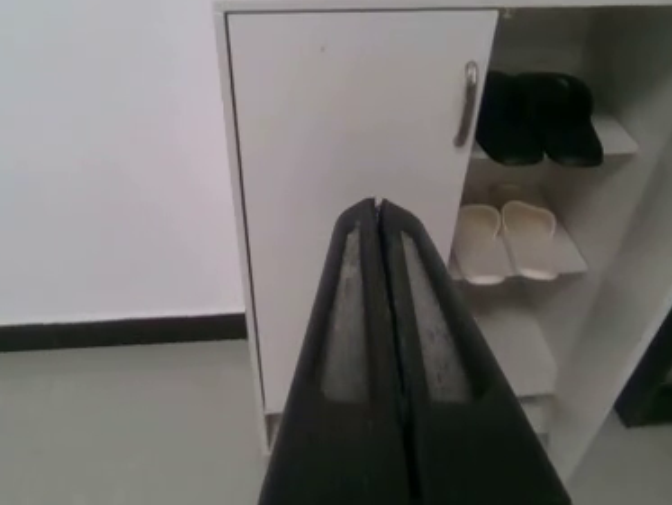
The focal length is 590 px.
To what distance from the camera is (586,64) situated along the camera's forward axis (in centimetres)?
78.2

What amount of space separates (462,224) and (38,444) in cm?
73.9

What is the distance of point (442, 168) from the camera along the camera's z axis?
57.7cm

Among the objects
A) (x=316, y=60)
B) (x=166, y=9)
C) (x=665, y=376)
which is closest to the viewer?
(x=316, y=60)

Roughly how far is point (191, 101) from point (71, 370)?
1.792 ft

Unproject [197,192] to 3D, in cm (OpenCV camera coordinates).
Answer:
(-20.1, -8.8, 85.5)

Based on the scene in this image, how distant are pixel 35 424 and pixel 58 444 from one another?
2.28 inches

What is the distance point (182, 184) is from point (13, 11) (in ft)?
0.96

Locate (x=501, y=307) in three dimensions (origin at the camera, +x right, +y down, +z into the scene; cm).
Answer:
(27.6, 9.0, 99.0)

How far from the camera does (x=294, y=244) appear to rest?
2.015 ft

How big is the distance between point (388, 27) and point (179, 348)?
0.75 m

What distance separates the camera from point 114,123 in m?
0.77

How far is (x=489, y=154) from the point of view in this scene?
0.64 metres

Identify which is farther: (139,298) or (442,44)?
(139,298)

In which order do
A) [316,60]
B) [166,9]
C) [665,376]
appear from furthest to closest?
[665,376], [166,9], [316,60]

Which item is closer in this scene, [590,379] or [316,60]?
[316,60]

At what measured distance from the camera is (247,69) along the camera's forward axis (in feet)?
1.55

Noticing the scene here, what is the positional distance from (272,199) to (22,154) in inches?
16.84

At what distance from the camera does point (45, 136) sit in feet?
2.53

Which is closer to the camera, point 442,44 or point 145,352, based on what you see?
point 442,44

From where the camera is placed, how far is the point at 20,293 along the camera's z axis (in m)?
0.96

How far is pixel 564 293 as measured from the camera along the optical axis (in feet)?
2.83

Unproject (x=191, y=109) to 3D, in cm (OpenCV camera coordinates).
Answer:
(-18.8, -18.7, 76.6)
